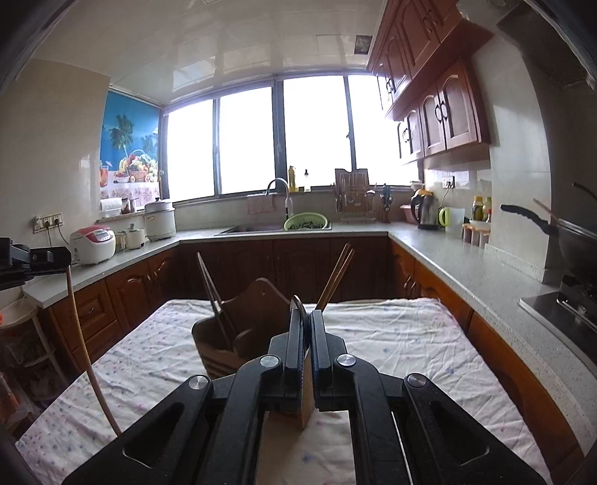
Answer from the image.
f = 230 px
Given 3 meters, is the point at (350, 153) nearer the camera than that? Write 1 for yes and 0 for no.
1
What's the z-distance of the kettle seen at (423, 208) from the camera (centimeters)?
about 130.7 centimeters
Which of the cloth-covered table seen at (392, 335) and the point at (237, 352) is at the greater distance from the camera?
the cloth-covered table seen at (392, 335)
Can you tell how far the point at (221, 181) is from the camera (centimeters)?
about 213.1 centimeters
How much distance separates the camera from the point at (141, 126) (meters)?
about 1.620 meters
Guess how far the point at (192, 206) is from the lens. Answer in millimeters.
about 2044 millimeters
